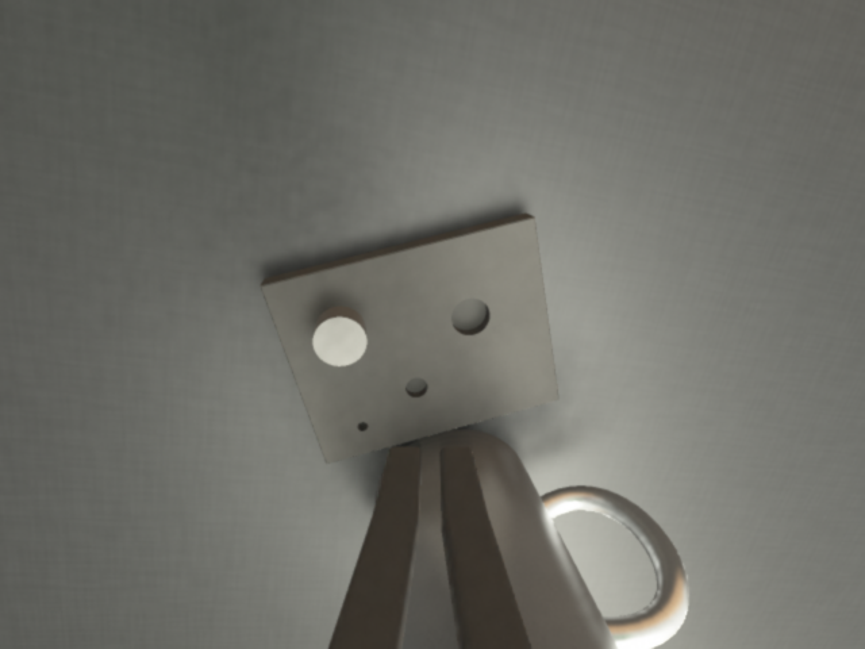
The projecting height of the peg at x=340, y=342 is 12 millimeters.
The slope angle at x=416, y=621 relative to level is 90°.
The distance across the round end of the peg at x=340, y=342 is 19 millimeters.
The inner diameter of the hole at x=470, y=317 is 15 millimeters.
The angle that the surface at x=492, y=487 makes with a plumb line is 0°.
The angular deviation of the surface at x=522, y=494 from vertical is 1°.
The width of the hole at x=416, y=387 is 9 millimeters.
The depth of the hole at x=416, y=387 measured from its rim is 4 millimeters.
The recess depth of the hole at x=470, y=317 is 6 millimeters.
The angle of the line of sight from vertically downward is 23°.
